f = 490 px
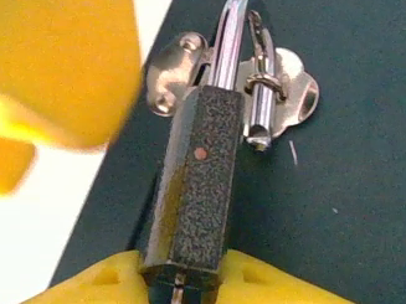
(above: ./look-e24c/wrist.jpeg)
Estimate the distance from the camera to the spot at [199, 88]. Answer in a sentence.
The spot at [199, 88] sits about 8.2 cm away.
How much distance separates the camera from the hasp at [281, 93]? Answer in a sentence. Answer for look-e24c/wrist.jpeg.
That's 10.4 cm.
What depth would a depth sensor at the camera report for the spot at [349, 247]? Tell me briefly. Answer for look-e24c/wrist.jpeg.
About 9.4 cm.
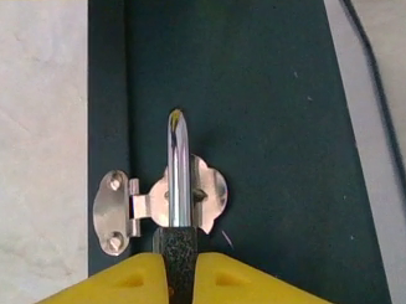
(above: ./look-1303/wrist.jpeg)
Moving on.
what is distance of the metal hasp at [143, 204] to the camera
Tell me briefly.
Roughly 12.9 cm from the viewpoint.
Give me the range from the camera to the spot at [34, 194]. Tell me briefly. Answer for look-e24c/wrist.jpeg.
About 29.8 cm from the camera.
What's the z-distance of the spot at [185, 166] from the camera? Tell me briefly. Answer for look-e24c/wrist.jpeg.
7.6 cm.
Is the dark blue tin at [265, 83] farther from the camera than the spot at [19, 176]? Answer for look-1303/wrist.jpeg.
No
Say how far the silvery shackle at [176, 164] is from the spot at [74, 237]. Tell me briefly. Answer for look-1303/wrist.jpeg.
Estimated: 22.5 cm.
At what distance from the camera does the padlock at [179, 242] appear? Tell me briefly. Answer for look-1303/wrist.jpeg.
Approximately 9.3 cm.
